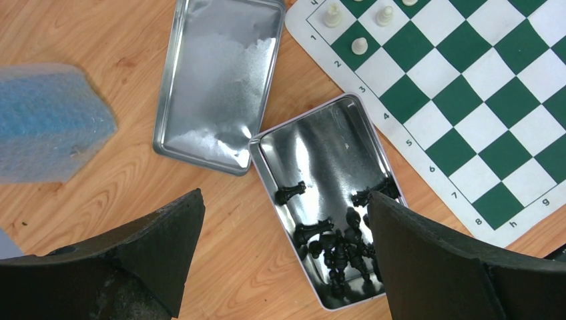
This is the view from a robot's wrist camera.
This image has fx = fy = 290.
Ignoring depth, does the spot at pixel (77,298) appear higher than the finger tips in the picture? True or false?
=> false
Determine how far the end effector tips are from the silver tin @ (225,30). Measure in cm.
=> 23.8
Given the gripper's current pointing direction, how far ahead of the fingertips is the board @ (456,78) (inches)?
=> 6.6
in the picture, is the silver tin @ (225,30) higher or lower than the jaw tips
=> higher
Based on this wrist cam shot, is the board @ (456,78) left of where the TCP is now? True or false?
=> false
